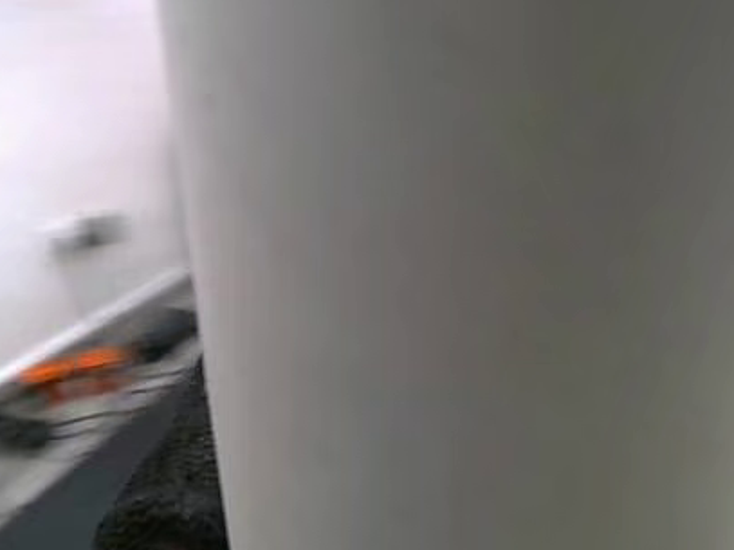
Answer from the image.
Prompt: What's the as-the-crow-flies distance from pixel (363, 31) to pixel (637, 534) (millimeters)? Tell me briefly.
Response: The 3D distance between pixel (363, 31) and pixel (637, 534) comes to 43 millimeters.

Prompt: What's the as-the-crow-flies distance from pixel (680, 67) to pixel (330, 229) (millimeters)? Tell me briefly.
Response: The 3D distance between pixel (680, 67) and pixel (330, 229) comes to 25 millimeters.

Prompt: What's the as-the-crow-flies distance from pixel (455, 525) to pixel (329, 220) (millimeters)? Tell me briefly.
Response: The 3D distance between pixel (455, 525) and pixel (329, 220) comes to 26 millimeters.

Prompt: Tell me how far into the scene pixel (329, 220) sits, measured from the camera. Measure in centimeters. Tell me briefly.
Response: The depth of pixel (329, 220) is 5.2 centimeters.

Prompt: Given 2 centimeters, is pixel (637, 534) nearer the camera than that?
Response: No.

